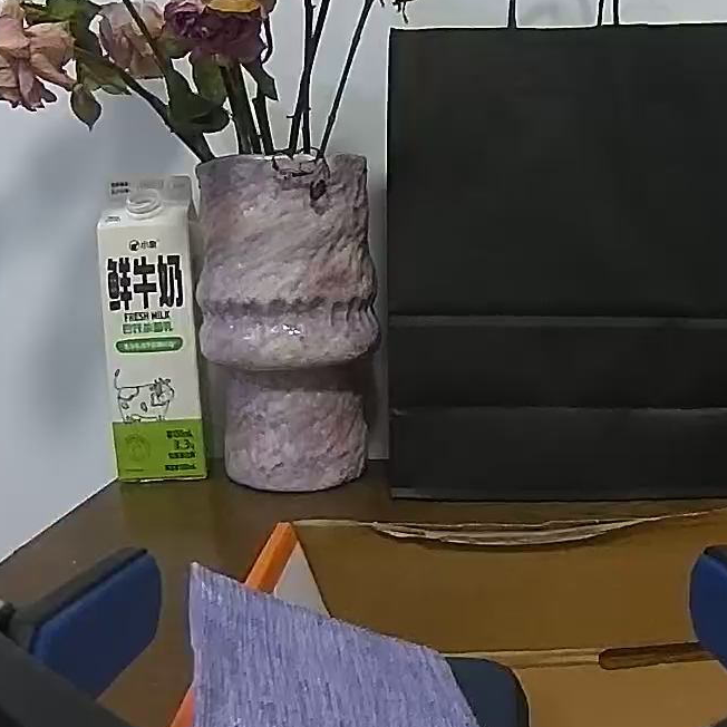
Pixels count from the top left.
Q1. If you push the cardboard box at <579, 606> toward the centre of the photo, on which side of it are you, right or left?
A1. right

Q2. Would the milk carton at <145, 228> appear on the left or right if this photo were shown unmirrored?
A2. left

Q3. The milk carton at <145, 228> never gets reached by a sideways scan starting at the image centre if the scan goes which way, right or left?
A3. right

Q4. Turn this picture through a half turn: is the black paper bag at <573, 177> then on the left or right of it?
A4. left

